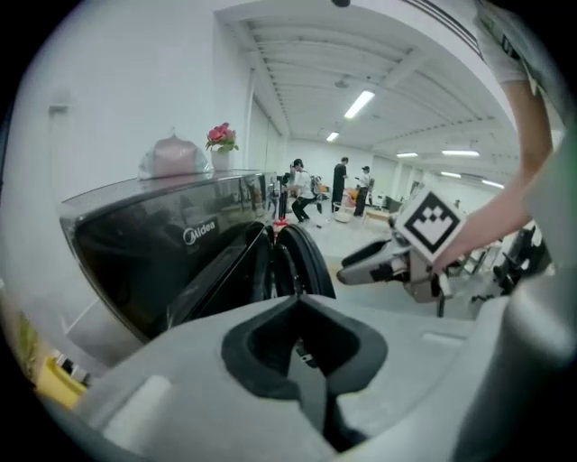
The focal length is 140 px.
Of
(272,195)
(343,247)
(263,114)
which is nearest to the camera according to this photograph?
(272,195)

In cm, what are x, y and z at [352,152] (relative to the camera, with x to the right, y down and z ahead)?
(226.7, -290.7, 446.9)

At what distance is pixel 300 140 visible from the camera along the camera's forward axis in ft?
14.885

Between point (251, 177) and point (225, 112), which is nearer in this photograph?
point (251, 177)

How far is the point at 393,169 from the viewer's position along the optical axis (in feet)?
14.659

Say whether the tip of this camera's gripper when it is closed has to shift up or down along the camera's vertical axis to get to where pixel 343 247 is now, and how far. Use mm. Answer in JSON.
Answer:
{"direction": "down", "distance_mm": 256}

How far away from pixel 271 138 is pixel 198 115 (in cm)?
310.1

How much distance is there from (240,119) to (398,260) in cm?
208.7

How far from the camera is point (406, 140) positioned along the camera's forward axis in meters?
2.868

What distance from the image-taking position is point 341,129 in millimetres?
3566

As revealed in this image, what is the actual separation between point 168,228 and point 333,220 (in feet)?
11.215

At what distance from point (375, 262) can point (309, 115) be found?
4.209 metres

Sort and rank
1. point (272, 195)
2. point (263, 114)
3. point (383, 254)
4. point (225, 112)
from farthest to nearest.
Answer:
point (263, 114) > point (225, 112) > point (272, 195) > point (383, 254)

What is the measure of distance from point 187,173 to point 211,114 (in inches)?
48.30

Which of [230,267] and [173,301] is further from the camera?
[230,267]

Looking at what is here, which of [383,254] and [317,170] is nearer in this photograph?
[383,254]

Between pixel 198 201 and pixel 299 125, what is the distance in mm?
4937

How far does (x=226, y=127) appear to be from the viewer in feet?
1.150

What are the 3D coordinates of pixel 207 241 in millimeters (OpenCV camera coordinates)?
(-97, 14, 141)

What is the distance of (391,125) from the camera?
250.6 cm

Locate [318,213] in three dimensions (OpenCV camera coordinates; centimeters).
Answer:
(75.3, -43.9, 374.7)

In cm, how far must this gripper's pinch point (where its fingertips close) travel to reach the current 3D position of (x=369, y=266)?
12.5

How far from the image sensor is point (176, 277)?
98 mm

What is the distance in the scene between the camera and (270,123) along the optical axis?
3.086m

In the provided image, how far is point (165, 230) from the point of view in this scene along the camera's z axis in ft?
0.285

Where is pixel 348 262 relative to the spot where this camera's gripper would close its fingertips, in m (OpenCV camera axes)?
(0.097, 0.008, 0.128)

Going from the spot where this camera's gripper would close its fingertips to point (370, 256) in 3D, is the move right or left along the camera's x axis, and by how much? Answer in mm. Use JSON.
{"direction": "right", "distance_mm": 113}
